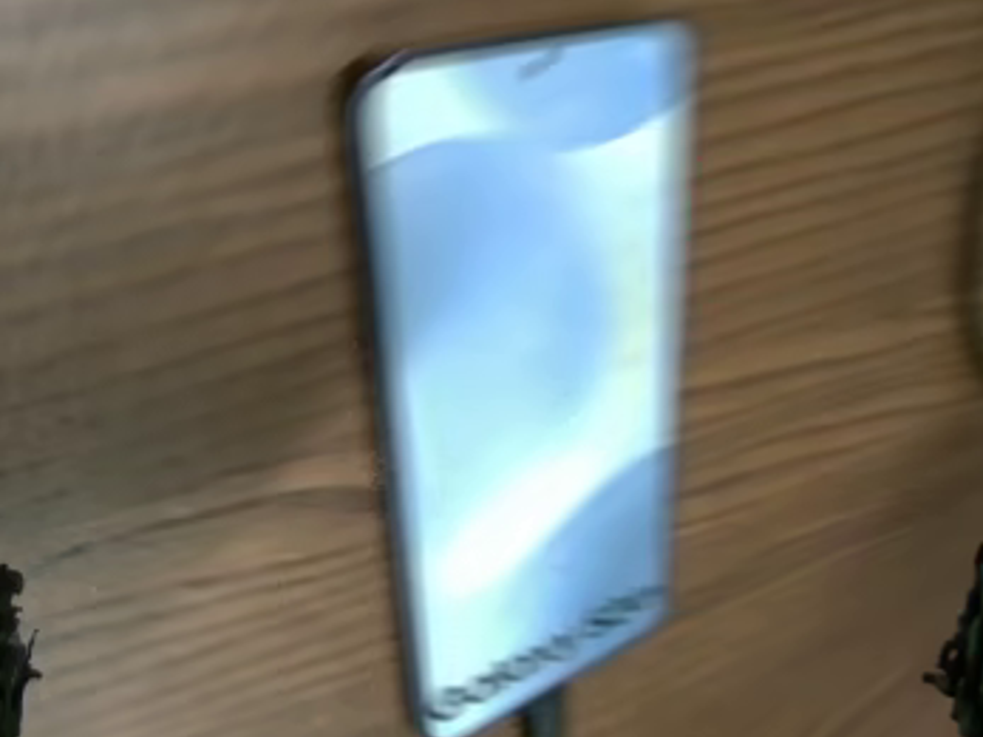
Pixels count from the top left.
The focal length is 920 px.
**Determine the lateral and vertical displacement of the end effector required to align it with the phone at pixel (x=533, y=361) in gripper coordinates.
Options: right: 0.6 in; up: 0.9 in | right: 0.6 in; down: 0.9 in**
right: 0.6 in; down: 0.9 in

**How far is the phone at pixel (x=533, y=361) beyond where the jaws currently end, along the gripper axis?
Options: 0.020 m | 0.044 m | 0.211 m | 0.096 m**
0.096 m

